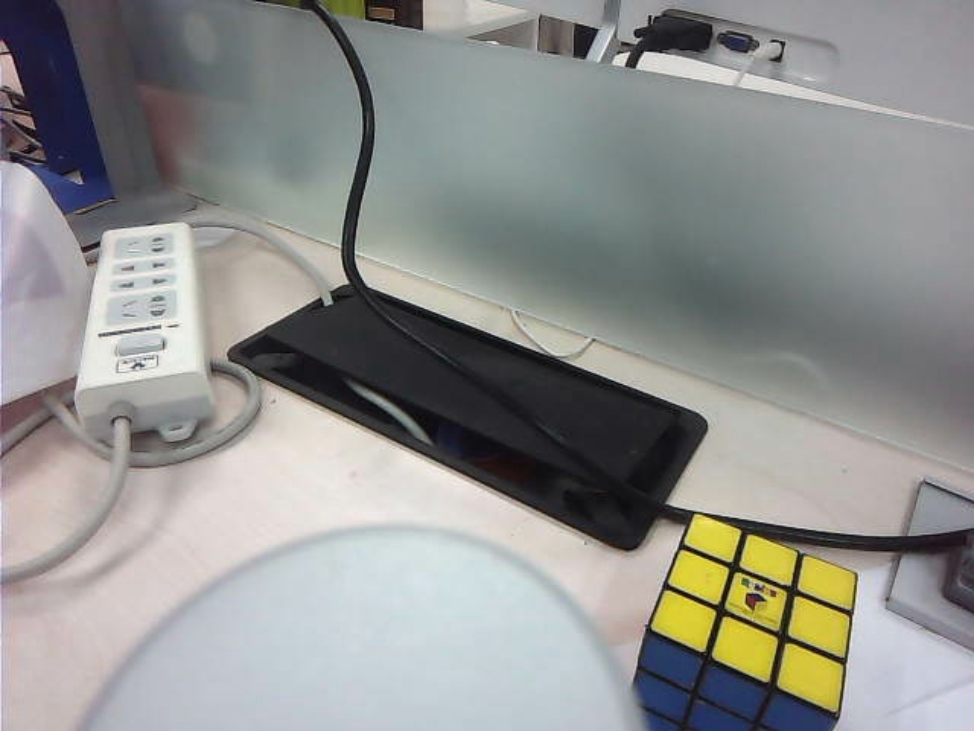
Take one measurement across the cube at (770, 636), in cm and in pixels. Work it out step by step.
True size ~ 5.9 cm
Opposite edges: (650, 619), (847, 647)
Size in the image = sqrt((847 - 650)**2 + (647 - 619)**2) = 199 px
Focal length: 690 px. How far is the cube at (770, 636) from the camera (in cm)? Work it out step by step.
Distance = focal length * true size / size in the image = 690 * 5.9 / 199 = 20.5 cm
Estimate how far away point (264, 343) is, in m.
0.419
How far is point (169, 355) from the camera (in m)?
0.340
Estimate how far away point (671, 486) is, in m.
0.337
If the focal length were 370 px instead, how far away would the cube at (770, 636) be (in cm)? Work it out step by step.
Distance = focal length * true size / size in the image = 370 * 5.9 / 199 = 11.0 cm
